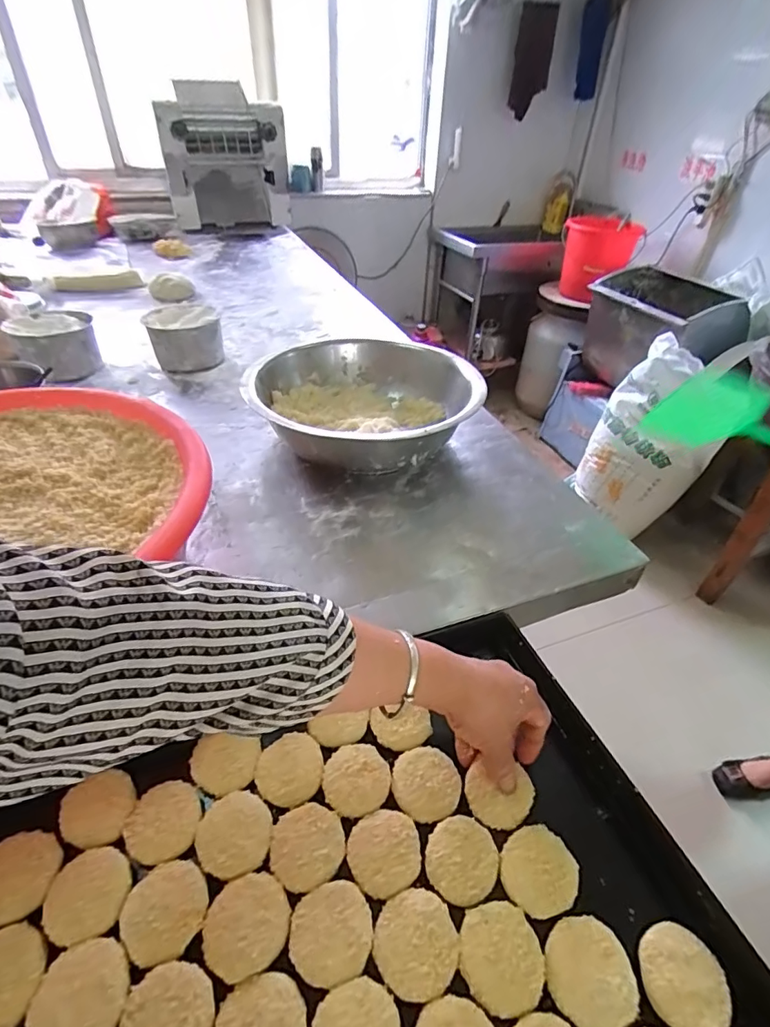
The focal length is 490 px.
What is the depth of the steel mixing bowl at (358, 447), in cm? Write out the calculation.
Edge pixels: (241, 395), (487, 395)
Physical span ≈ 39.1 cm
Apparent span = 487 - 241 = 246 px
Depth = focal length * physical span / apparent span = 490 * 39.1 / 246 = 77.9 cm
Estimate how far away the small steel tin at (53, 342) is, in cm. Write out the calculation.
Edge pixels: (6, 336), (96, 336)
Physical span ≈ 17.5 cm
Apparent span = 96 - 6 = 90 px
Depth = focal length * physical span / apparent span = 490 * 17.5 / 90 = 95.3 cm
